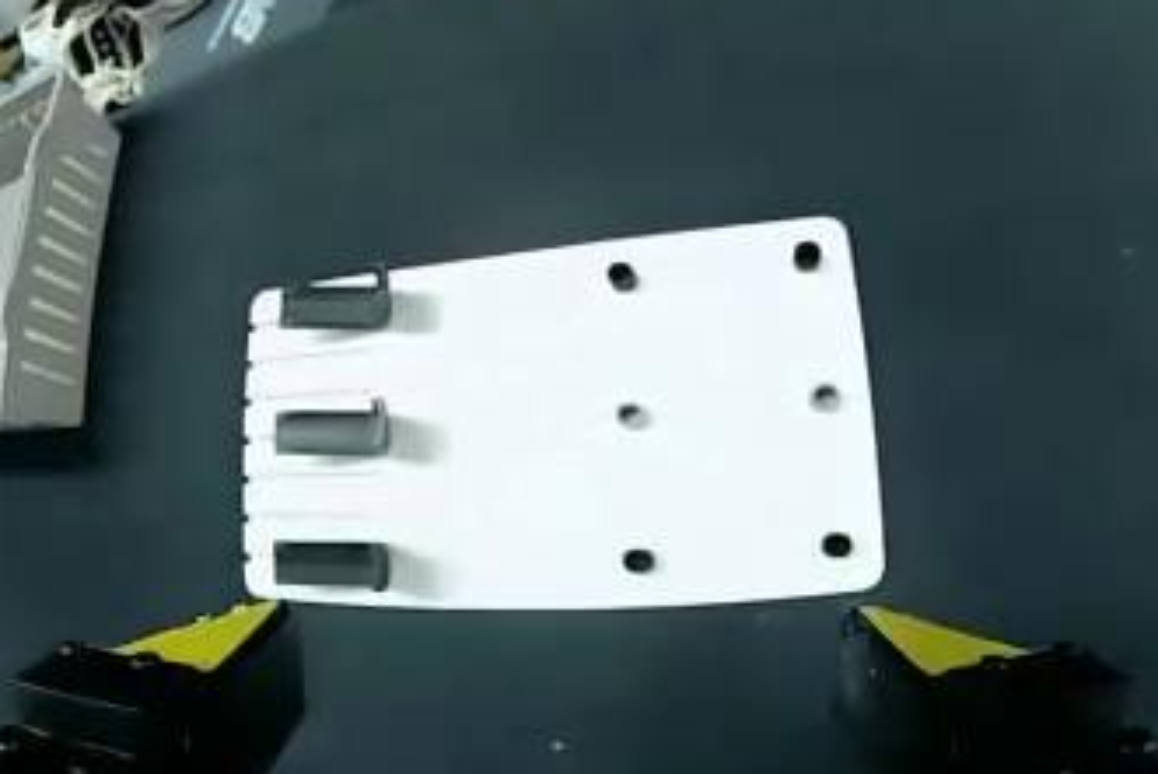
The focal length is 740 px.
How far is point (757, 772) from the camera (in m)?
0.27
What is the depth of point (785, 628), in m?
0.28
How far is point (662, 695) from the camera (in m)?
0.29
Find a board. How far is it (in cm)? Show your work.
Position in the image: (558, 411)
Opposite edges: (540, 250), (569, 606)
Size in the image = sqrt((569 - 540)^2 + (606 - 250)^2) = 357 px
True size: about 15.9 cm
Distance = focal length * true size / size in the image = 740 * 15.9 / 357 = 33.0 cm
